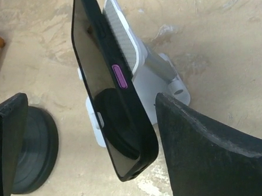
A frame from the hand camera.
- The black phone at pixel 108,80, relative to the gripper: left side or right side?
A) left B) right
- B
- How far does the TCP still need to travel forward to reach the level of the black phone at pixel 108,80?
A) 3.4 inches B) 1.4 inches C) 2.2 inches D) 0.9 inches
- D
